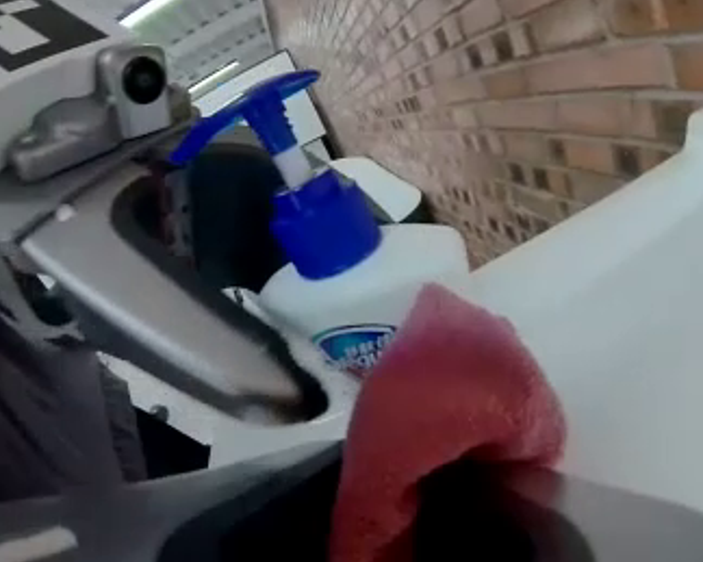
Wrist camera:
Q1. Is there a red cloth in view?
A1. yes

Q2. Depth reading at point 638,70 in inches?
A2. Approximately 9.6 inches.

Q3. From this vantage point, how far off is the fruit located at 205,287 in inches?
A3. I don't see any fruit in this image.

